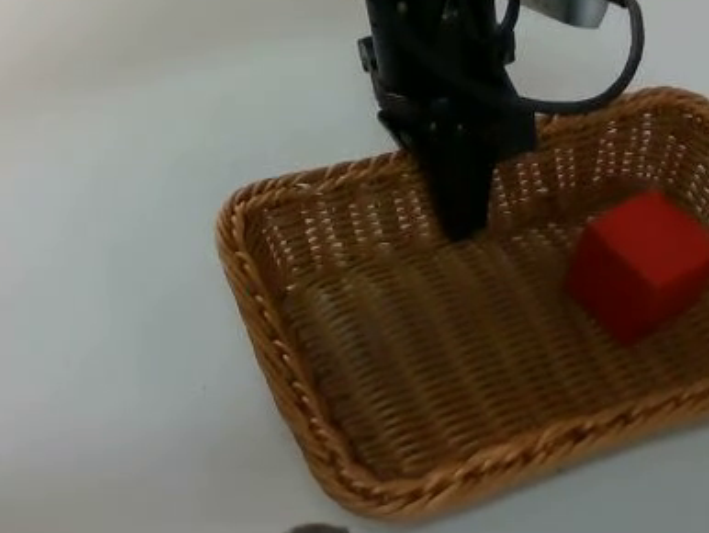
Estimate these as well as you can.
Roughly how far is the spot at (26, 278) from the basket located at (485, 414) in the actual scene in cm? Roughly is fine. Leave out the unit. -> 25
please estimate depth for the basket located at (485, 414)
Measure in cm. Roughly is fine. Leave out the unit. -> 57
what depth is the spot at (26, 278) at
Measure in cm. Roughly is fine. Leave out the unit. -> 59
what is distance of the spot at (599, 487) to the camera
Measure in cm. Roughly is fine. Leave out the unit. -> 55
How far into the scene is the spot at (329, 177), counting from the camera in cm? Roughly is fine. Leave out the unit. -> 57
